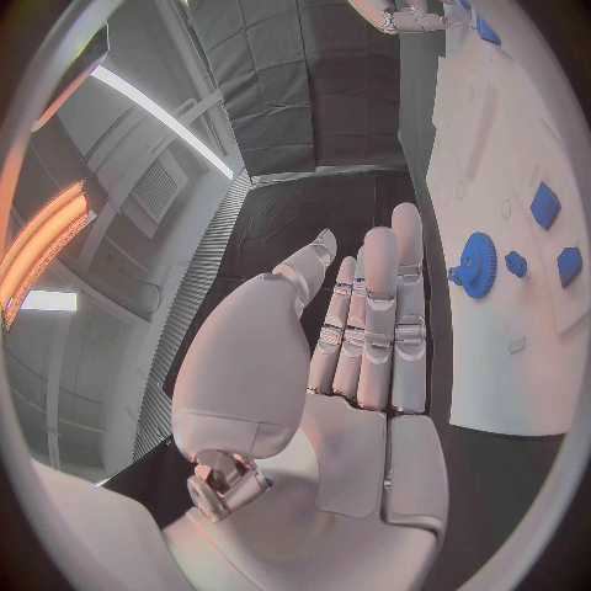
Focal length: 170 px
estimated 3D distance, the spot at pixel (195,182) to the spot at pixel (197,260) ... 118 centimetres
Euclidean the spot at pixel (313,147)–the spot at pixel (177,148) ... 173 centimetres
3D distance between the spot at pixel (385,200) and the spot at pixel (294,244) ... 60 centimetres
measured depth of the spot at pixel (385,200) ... 86 centimetres
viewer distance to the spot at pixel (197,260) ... 124 centimetres
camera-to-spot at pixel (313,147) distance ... 103 centimetres
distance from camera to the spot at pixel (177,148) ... 141 centimetres
